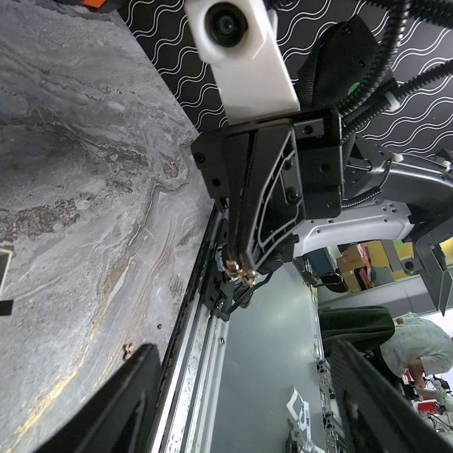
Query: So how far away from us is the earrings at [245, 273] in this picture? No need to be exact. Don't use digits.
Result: Five inches
